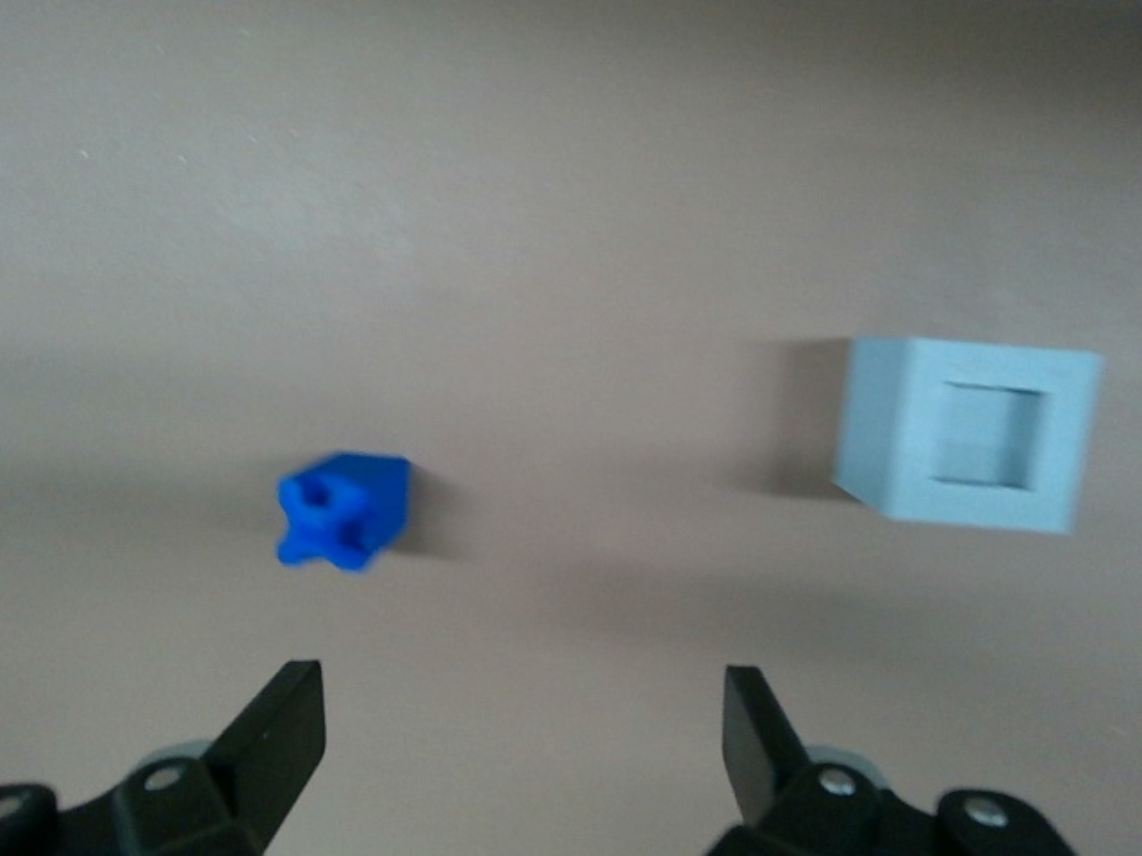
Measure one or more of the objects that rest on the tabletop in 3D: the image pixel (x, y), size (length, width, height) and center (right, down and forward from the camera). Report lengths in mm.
1. blue plastic block: [341, 509], [53, 47, 86], [-121, 41, 384] mm
2. blue plastic block: [991, 436], [98, 90, 79], [208, 0, 372] mm

